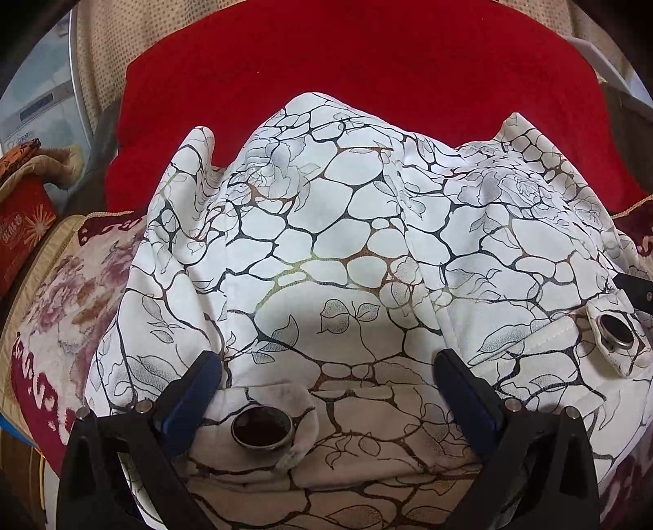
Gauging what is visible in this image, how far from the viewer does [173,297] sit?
0.126 metres

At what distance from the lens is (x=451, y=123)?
29.4 centimetres

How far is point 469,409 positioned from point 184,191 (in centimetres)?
21.8

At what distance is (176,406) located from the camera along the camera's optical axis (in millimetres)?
65

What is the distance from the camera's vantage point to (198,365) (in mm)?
90

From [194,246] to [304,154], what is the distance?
0.098 metres

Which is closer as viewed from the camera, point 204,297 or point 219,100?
point 204,297

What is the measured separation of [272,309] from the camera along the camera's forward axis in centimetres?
12.4

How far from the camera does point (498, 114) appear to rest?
0.881ft

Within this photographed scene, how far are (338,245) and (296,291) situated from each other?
3.2cm

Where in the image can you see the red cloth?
[347, 61]

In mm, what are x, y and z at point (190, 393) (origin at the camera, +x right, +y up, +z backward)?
(-49, -42, -75)

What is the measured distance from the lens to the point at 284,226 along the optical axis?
0.462 ft

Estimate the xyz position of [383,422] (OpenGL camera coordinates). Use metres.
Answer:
(0.023, -0.056, -0.085)

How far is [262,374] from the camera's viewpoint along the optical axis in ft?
0.360

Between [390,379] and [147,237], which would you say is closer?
[390,379]

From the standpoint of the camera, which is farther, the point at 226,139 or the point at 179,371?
the point at 226,139

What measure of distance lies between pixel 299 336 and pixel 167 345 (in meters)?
0.070
